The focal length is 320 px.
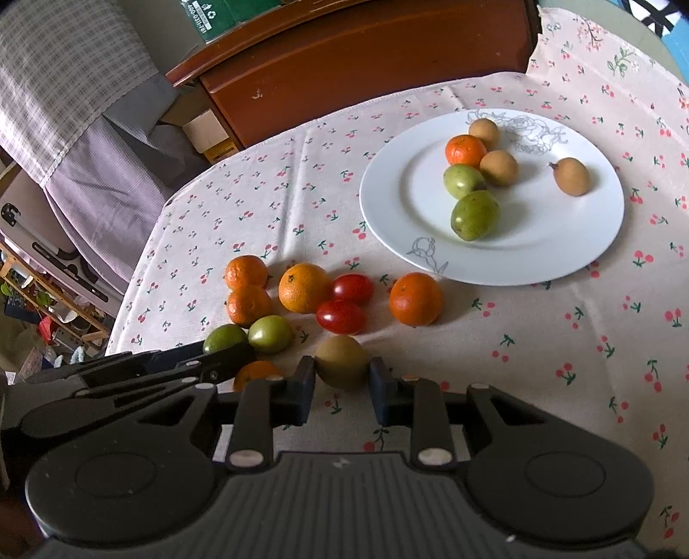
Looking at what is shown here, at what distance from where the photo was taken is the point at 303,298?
0.193 meters

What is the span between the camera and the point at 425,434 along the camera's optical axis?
0.066 m

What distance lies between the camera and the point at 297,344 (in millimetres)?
197

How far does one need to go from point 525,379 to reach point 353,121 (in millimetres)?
331

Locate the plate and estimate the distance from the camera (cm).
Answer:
[560, 241], 15.8 cm

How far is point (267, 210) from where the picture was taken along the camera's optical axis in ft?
0.986

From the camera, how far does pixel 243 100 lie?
0.355m

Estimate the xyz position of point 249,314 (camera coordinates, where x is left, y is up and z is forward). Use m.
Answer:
(0.059, -0.016, 0.203)

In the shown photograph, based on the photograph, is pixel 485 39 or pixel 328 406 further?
pixel 485 39

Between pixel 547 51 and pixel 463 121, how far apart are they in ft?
0.587

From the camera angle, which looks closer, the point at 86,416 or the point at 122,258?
the point at 86,416

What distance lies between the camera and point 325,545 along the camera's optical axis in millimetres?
36

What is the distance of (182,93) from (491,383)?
0.818 meters

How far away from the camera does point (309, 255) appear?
24.0 cm

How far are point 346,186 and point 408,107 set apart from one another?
0.147m

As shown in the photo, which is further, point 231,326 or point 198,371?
point 231,326

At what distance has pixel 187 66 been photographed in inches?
11.53

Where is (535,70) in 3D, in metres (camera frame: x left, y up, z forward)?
(-0.236, 0.266, 0.265)
